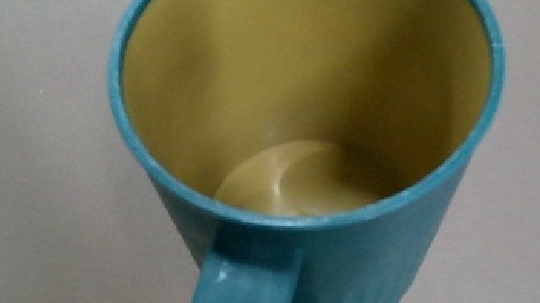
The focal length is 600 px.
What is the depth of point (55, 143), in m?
0.336
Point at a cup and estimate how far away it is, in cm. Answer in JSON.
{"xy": [306, 74], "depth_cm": 17.6}
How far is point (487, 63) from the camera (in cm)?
12.1
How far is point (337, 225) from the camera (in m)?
0.103
